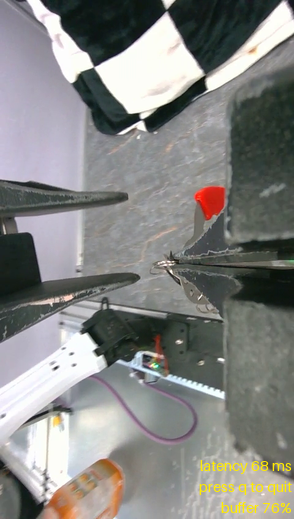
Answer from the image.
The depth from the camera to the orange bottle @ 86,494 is 49.5 centimeters.
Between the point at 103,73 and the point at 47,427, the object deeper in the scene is the point at 47,427.
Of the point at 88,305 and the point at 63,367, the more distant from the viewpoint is the point at 88,305.
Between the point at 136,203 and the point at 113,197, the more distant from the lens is the point at 136,203.
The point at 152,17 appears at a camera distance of 38.8 centimeters.
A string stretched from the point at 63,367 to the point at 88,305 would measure 27.9 centimeters.
